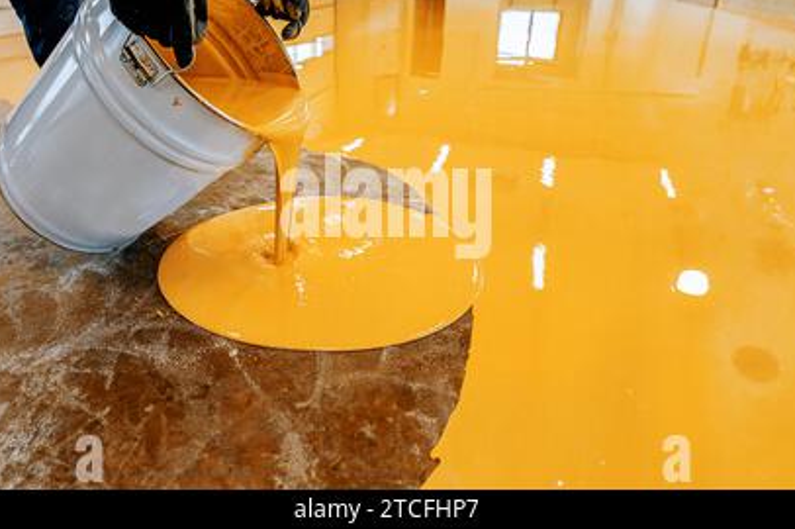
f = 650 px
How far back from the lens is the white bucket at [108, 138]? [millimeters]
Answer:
784
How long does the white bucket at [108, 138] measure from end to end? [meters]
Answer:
0.384
